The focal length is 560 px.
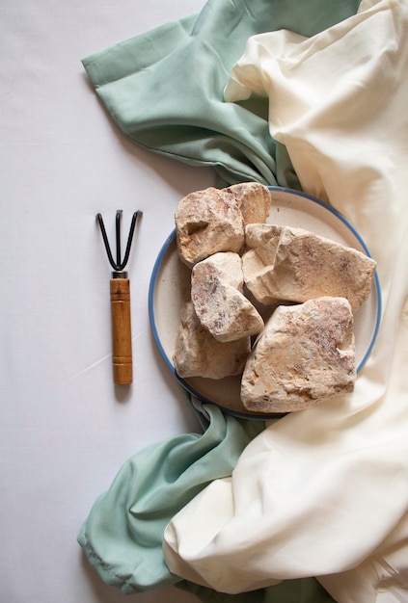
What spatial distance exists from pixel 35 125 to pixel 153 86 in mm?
213

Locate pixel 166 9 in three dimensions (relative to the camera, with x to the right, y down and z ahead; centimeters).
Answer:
(-7, -51, 98)

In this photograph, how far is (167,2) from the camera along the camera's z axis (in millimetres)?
977

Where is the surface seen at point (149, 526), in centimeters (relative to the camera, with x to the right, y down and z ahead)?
(-9, 36, 89)

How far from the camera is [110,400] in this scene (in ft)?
3.09

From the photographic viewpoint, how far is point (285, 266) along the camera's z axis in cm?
80

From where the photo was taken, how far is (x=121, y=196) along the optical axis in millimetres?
955

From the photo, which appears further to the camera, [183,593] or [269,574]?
[183,593]

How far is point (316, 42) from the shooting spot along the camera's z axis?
903mm

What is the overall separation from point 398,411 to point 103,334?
19.0 inches

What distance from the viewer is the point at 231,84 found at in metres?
0.92

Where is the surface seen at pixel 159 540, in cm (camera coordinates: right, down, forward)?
(-7, 38, 88)

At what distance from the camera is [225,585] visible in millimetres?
813

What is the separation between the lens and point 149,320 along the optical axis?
0.94 meters

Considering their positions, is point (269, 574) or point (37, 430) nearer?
point (269, 574)

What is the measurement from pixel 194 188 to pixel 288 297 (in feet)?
0.90

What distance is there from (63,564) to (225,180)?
693mm

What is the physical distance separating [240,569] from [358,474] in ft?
0.70

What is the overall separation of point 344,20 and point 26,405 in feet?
2.67

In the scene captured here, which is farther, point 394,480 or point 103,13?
point 103,13

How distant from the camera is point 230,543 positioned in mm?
766
